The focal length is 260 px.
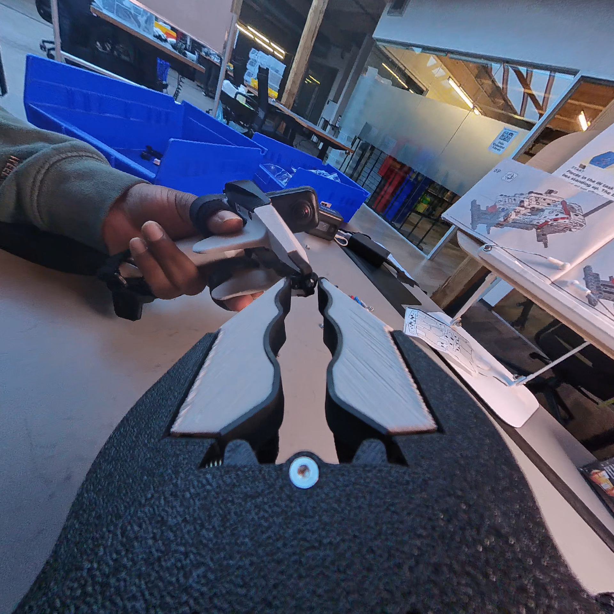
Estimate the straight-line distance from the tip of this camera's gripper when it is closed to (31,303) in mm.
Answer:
220

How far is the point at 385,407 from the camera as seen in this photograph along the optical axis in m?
0.068

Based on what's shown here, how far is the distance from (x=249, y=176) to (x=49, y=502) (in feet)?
1.862

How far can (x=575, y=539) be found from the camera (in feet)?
0.855

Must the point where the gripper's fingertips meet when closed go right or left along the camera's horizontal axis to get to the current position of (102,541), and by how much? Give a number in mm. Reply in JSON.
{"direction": "left", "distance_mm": 36}

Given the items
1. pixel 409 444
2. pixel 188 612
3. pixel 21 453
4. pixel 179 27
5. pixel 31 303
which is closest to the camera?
pixel 188 612

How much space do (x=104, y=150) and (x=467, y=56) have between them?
5.335 meters

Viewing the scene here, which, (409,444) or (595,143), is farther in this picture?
(595,143)

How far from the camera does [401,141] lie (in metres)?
4.561

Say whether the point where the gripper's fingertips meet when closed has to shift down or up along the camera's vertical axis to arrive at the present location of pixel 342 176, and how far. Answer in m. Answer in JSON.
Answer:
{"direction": "up", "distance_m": 0.390}

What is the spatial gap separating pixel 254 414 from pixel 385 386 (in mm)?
37

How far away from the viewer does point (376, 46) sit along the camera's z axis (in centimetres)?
497.6

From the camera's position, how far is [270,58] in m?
4.521

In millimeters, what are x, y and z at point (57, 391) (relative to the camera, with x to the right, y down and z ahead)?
(-161, 55, 166)

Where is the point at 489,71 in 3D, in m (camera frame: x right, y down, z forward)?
(2.569, -3.307, 3.621)

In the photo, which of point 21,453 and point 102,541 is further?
point 21,453

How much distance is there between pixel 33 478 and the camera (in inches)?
5.29

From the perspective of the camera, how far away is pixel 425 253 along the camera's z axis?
4242 mm

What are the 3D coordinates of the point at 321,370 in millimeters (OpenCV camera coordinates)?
(16, 70, 284)

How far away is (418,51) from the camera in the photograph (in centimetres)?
425.5

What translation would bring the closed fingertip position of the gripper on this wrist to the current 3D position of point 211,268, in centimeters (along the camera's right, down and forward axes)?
(-7.6, -1.7, 5.4)

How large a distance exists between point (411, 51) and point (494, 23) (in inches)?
56.67

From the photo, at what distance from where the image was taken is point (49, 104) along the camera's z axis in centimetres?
35.4

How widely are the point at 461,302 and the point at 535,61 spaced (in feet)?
11.113

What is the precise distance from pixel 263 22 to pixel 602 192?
7103mm

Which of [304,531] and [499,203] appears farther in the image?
[499,203]

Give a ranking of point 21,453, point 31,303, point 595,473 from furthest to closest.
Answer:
point 595,473
point 31,303
point 21,453
